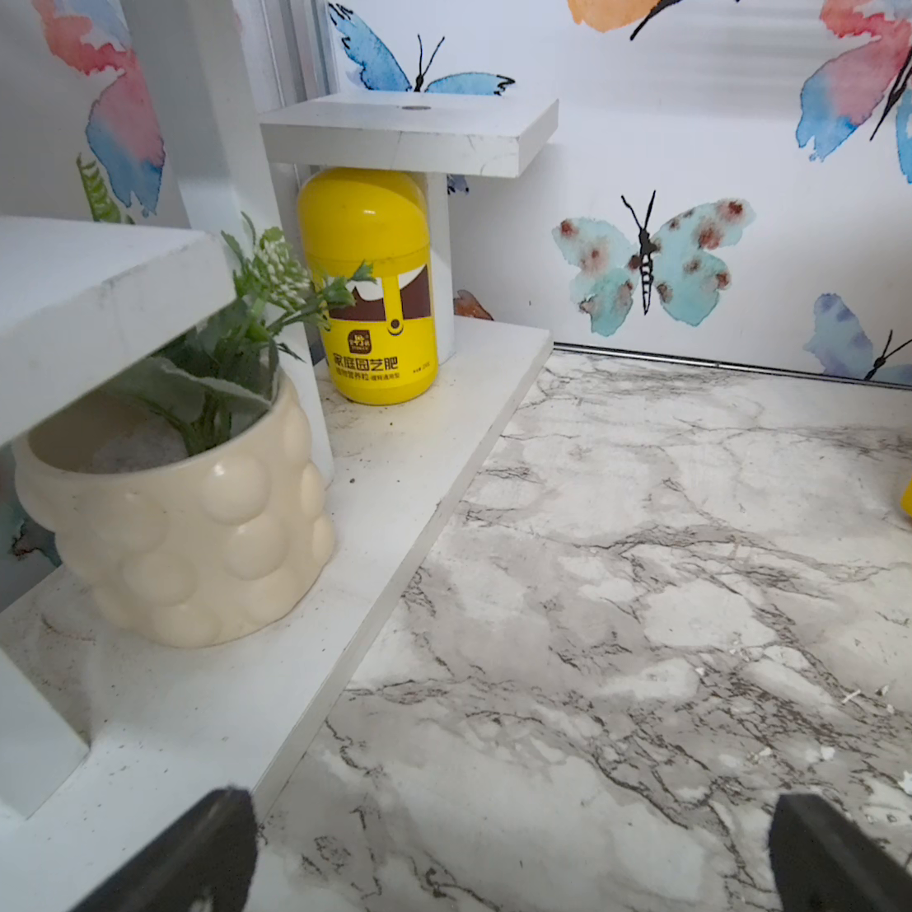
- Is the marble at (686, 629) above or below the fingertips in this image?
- Above.
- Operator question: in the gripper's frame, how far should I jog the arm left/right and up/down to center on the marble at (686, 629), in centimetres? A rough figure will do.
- 8 cm to the right / 7 cm down.
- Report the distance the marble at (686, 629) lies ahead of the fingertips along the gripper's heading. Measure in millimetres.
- 139 mm.
